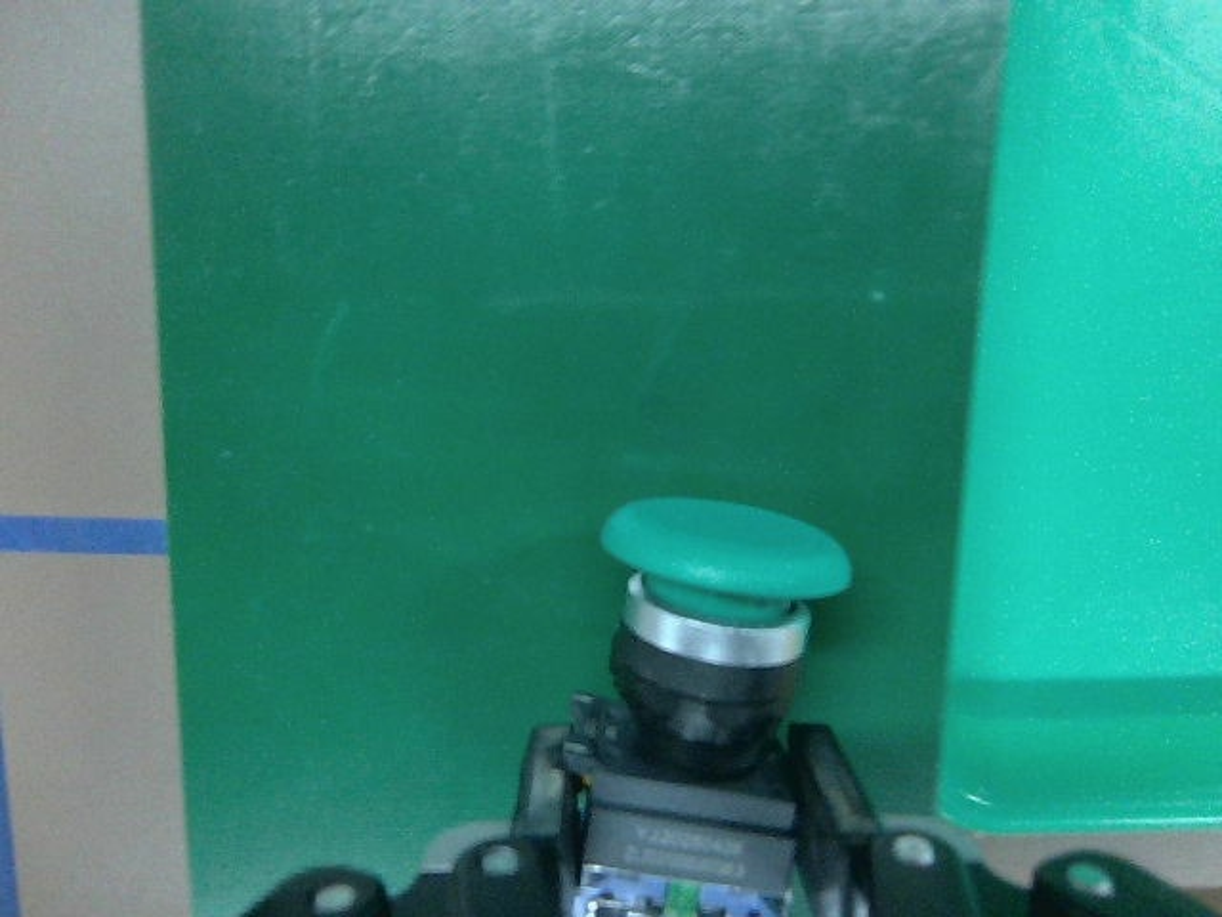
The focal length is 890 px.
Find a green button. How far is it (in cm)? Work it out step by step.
Pixel: (726, 551)
Edges: (604, 544), (849, 581)
Span in the image = √((849 − 604)² + (581 − 544)²) = 248 px
Actual span ≈ 4.1 cm
Distance from the camera = focal length × actual span / span in the image = 890 × 4.1 / 248 = 14.7 cm
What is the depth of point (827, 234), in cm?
15.7
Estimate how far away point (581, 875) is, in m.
0.135
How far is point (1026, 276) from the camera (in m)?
0.224
